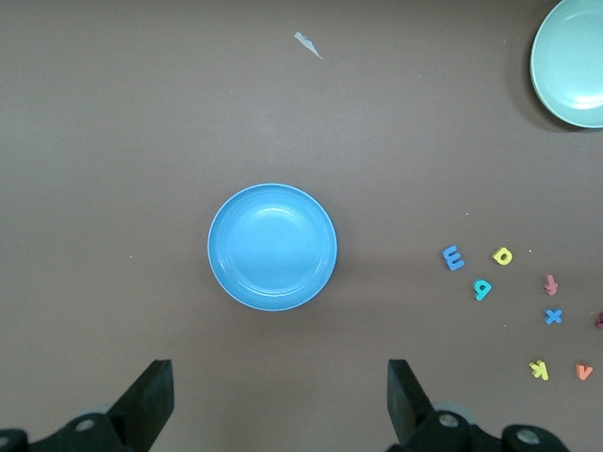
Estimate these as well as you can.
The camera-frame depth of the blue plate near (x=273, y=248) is 57.9 centimeters.
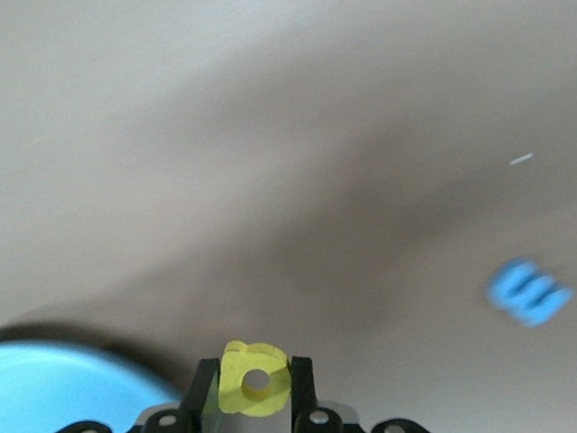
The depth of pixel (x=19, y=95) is 20.5 centimeters.
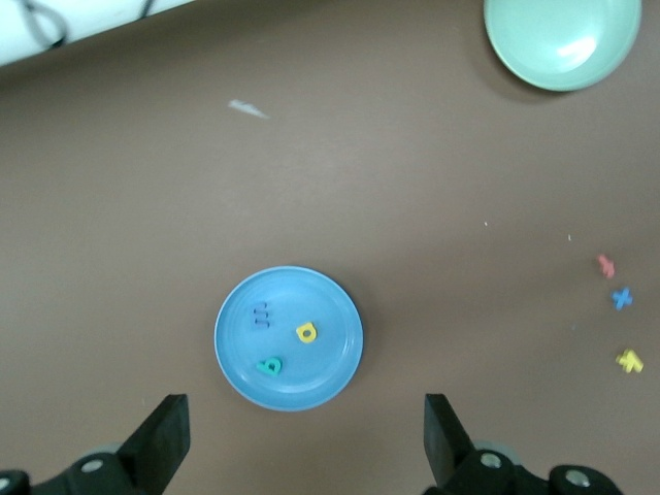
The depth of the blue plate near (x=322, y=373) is 55.5 centimeters.
